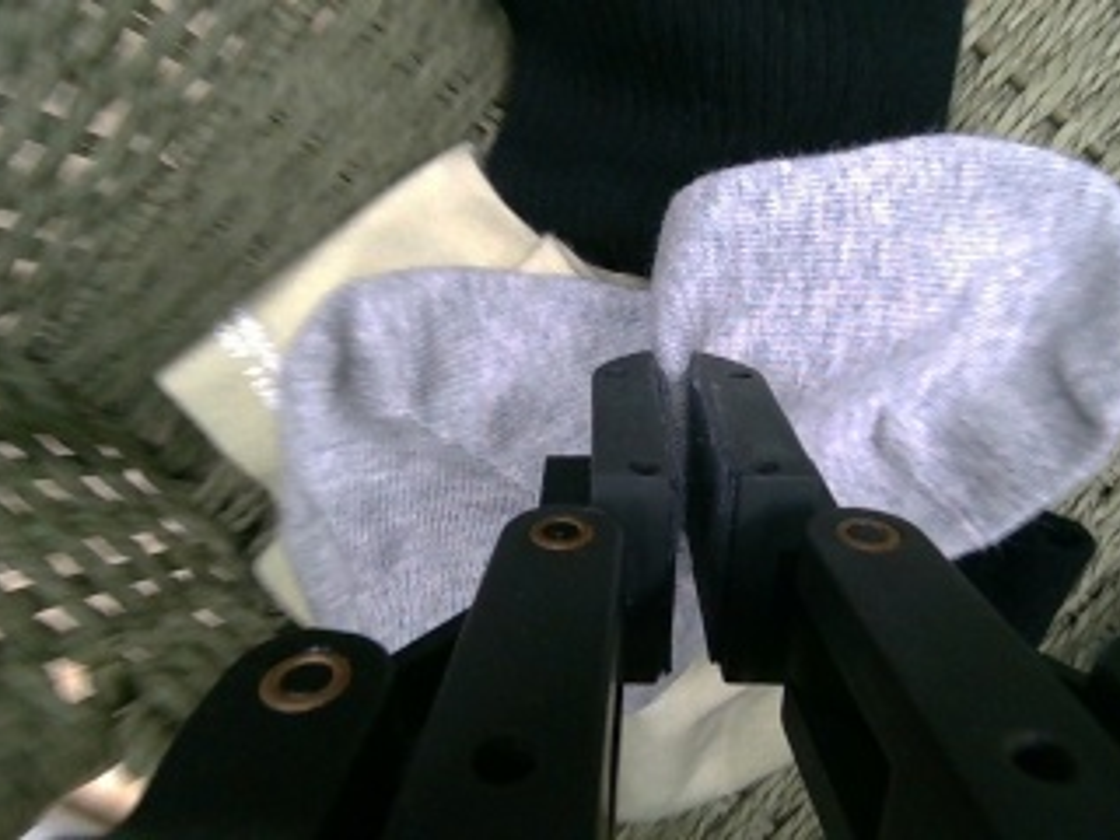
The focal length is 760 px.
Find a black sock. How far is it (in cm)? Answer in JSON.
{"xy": [715, 85], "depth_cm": 13.4}
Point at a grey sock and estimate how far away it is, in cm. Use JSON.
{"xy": [929, 313], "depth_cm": 13.2}
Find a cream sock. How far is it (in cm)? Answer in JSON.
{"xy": [404, 229], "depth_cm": 15.0}
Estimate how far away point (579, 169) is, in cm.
14.4
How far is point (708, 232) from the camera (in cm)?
12.3
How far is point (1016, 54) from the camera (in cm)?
15.6
